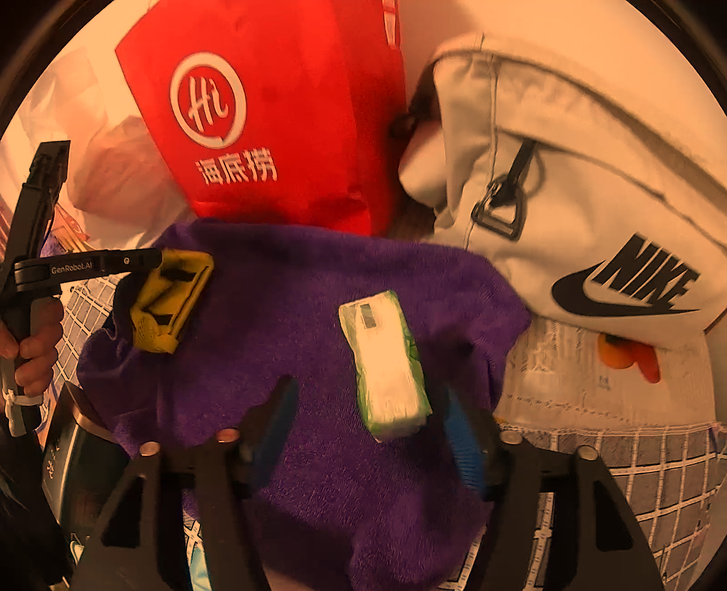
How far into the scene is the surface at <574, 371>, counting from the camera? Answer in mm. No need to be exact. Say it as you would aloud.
one hundred fifty-nine millimetres
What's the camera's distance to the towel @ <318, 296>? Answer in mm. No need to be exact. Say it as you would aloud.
two hundred thirteen millimetres
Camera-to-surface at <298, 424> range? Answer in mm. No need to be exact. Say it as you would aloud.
one hundred sixty millimetres
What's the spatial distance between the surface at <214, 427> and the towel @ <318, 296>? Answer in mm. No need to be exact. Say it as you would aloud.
one hundred twenty-six millimetres
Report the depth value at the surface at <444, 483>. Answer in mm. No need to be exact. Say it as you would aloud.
one hundred twenty millimetres
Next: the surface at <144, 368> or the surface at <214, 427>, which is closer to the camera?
the surface at <214, 427>
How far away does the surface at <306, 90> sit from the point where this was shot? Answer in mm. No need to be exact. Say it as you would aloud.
one hundred twenty-four millimetres
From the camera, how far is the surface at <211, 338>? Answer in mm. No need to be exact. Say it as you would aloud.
two hundred three millimetres
